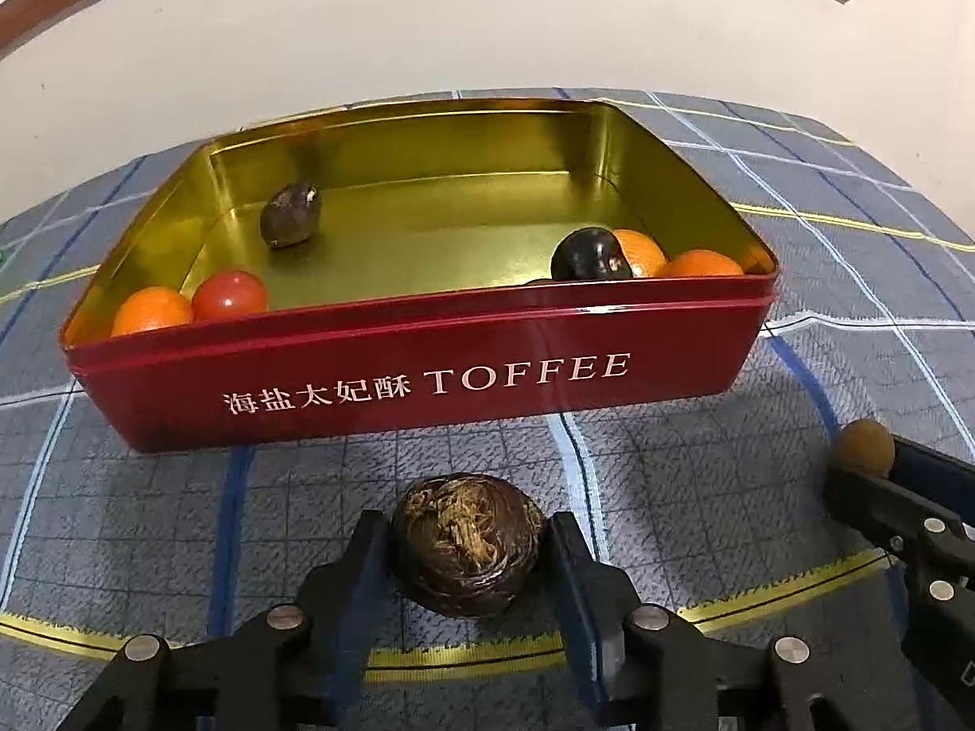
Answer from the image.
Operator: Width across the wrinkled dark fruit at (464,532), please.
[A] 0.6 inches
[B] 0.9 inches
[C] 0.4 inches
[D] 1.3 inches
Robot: D
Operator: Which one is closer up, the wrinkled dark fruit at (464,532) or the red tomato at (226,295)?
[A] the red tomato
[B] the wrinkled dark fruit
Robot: B
